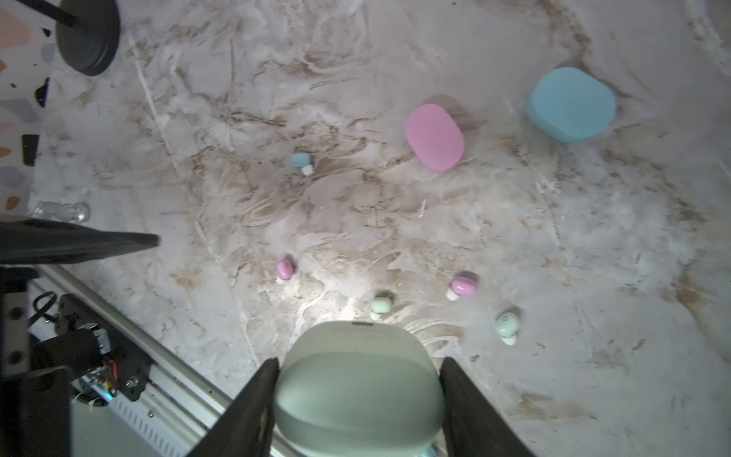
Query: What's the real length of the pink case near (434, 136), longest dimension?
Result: 6.0 centimeters.
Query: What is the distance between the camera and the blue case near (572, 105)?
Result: 19.9 centimeters.
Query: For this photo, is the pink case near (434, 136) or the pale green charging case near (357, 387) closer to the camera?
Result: The pale green charging case.
